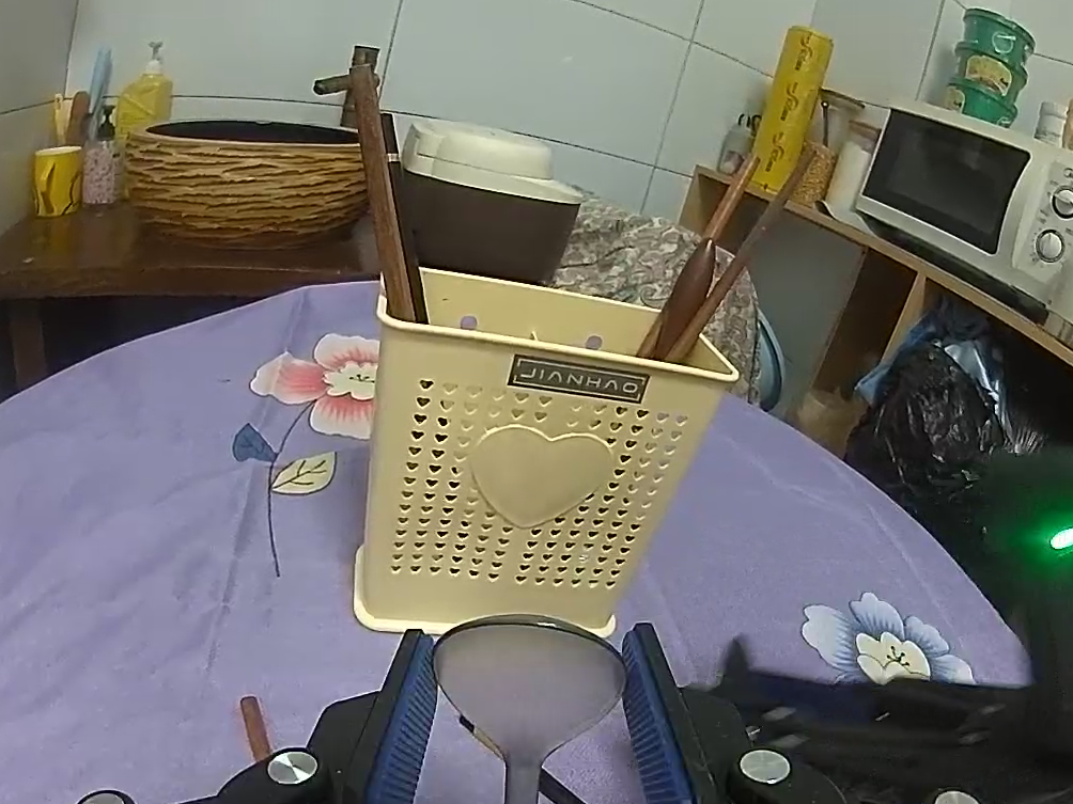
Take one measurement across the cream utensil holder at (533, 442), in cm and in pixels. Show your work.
True size ≈ 13.0 cm
Edge pixels: (372, 447), (683, 474)
Apparent size = √((683 − 372)² + (474 − 447)²) = 312 px
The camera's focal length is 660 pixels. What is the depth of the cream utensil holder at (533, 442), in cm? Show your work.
Distance = focal length × true size / apparent size = 660 × 13.0 / 312 = 27.5 cm
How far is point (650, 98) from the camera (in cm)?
118.0
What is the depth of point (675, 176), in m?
1.305
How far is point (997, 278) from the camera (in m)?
0.771
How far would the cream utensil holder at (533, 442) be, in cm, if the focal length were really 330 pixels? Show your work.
Distance = focal length × true size / apparent size = 330 × 13.0 / 312 = 13.8 cm
